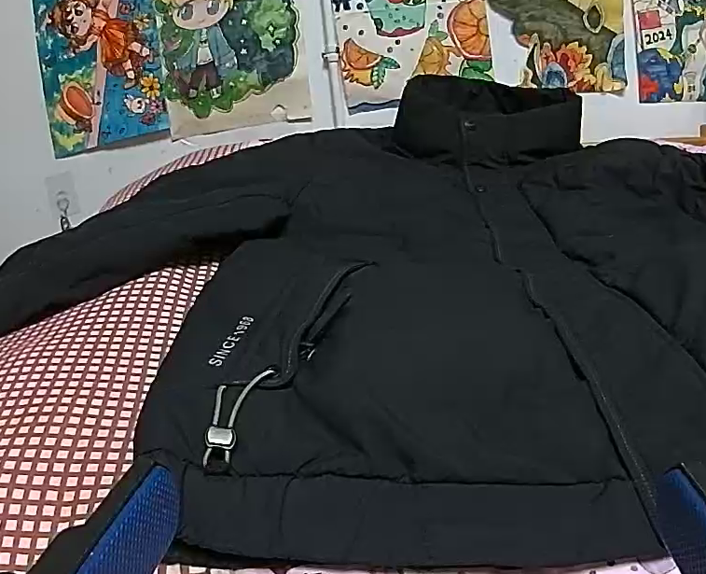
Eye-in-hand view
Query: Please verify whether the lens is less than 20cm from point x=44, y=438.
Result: No
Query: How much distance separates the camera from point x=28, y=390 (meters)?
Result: Depth: 0.312m.
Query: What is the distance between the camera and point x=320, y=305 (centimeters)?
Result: Close to 31.9cm.
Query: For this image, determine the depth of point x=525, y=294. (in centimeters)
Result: It's roughly 34.8cm from the lens.
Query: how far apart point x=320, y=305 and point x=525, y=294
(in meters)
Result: It's about 0.128m.
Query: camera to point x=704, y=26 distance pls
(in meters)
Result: Estimated at 0.881m.
